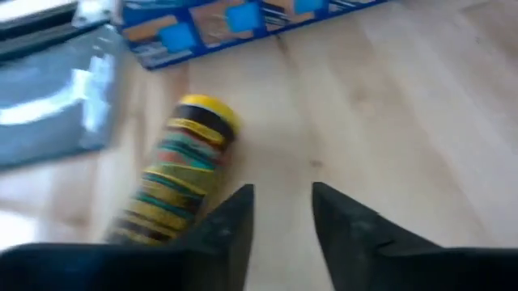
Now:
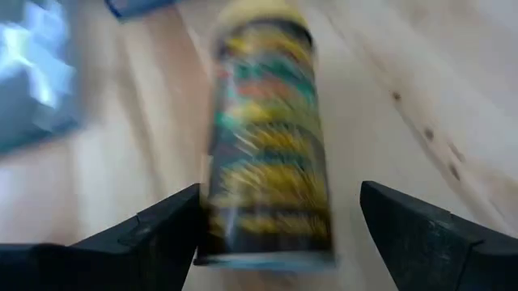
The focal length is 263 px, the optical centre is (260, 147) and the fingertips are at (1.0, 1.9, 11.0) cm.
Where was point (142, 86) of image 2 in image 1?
[148, 122]
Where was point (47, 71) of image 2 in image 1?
[94, 106]
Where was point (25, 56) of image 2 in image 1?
[84, 93]
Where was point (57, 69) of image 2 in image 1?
[100, 105]
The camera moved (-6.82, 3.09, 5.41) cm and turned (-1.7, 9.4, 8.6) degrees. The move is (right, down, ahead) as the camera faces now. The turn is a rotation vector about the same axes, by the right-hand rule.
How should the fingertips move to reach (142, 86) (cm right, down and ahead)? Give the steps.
Match in image 1: (148, 122)
Lens distortion: small
Without the rotation = (148, 122) rotated by (1.7, -9.4, -8.6) degrees = (89, 134)
Shift in x = 89 - 142 = -53 px
Pixels from centre = 89 - 260 = -171 px
Depth = (focal length × move right - pixels from centre × move ahead) / shift = (263 × (-6.82) - (-171) × 5.41) / (-53) = (-1793.66 - (-925.11)) / (-53) = -868.55 / (-53) = 16.4 cm
Right of the camera = (x - centre x) × depth / focal length = (142 - 260) × 16.4 / 263 = -7.4 cm
Down from the camera = (y - centre y) × depth / focal length = (86 - 147) × 16.4 / 263 = -3.8 cm
Offset = (right, down, depth) - fingertips = (-7.4, -3.8, 16.4) - (1.0, 1.9, 11.0) = (-8.4, -5.7, 5.4) cm
Would the fingertips close on that exact spot? no
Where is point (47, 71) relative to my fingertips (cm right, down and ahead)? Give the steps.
Match in image 1: (94, 106)
Lens distortion: small
Without the rotation = (94, 106) rotated by (1.7, -9.4, -8.6) degrees = (19, 124)
Shift in y = 124 - 71 = 53 px
Pixels from centre = 124 - 147 = -23 px
Depth = (focal length × move down - pixels from centre × move ahead) / shift = (263 × 3.09 - (-23) × 5.41) / 53 = (812.67 - (-124.43)) / 53 = 937.1 / 53 = 17.7 cm
Right of the camera ≈ -14.6 cm
Down from the camera ≈ -5.2 cm
Offset = (right, down, depth) - fingertips = (-14.6, -5.2, 17.7) - (1.0, 1.9, 11.0) = (-15.6, -7.1, 6.7) cm
Would the fingertips close on that exact spot? no
